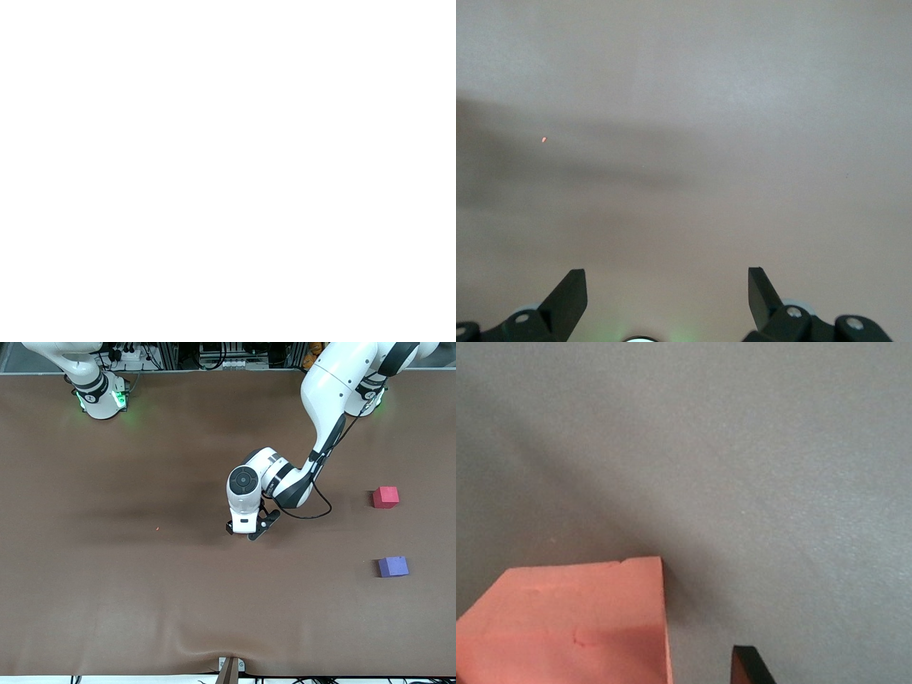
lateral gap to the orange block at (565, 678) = Left 0.6 centimetres.
